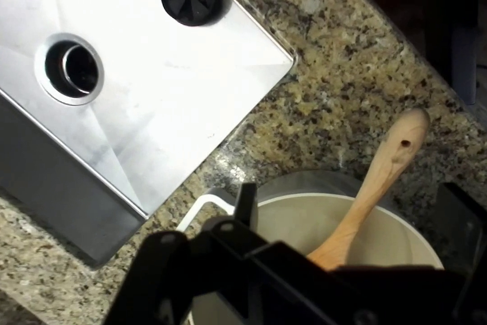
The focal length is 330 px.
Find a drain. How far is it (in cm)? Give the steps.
Location: (67, 62)
Opposite edges: (68, 34), (68, 104)
Size in pixels = 104 − 34 = 70 px
Actual size ≈ 11.1 cm
Depth = focal length × actual size / size in pixels = 330 × 11.1 / 70 = 52.3 cm
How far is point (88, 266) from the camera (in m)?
0.448
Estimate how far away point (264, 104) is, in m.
0.366
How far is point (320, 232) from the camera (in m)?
0.391
